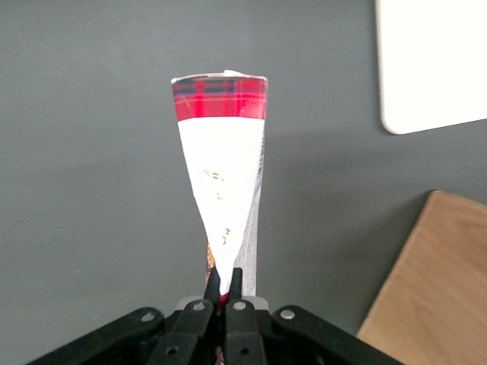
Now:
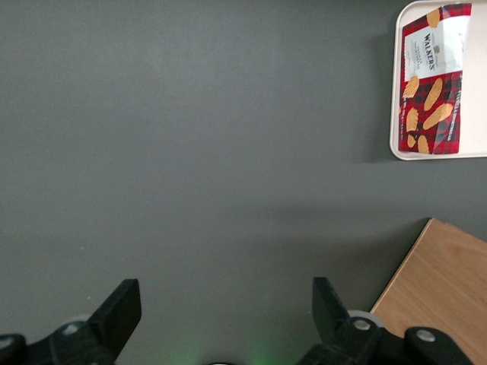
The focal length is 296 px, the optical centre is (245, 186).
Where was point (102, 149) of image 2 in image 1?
[76, 168]
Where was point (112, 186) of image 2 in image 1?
[94, 206]
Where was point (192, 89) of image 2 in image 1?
[161, 90]
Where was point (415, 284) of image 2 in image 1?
[424, 262]
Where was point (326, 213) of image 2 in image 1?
[323, 201]
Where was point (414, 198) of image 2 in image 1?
[414, 172]
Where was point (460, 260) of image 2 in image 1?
[470, 235]
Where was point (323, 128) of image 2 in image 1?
[309, 112]
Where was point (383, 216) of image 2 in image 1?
[384, 195]
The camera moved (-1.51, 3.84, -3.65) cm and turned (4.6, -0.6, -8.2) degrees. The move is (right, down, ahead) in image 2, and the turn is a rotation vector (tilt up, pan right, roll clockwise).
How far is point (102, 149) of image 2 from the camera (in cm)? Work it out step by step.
Same point in image 1: (76, 168)
Lens distortion: small
Without the rotation = (76, 168) rotated by (-4.6, 0.6, 8.2) degrees = (83, 168)
Disparity in x = 83 - 102 = -19 px
Pixels from centre = 83 - 245 = -162 px
Depth = (focal length × move right - pixels from centre × move ahead) / disparity = (296 × (-1.51) - (-162) × (-3.65)) / (-19) = (-446.96 - 591.3) / (-19) = -1038.26 / (-19) = 54.6 cm
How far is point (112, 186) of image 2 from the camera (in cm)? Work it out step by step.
Same point in image 1: (94, 206)
Lens distortion: small
Without the rotation = (94, 206) rotated by (-4.6, 0.6, 8.2) degrees = (94, 208)
Disparity in y = 208 - 186 = 22 px
Pixels from centre = 208 - 186 = 22 px
Depth = (focal length × move down - pixels from centre × move ahead) / disparity = (296 × 3.84 - 22 × (-3.65)) / 22 = (1136.64 - (-80.3)) / 22 = 1216.94 / 22 = 55.3 cm
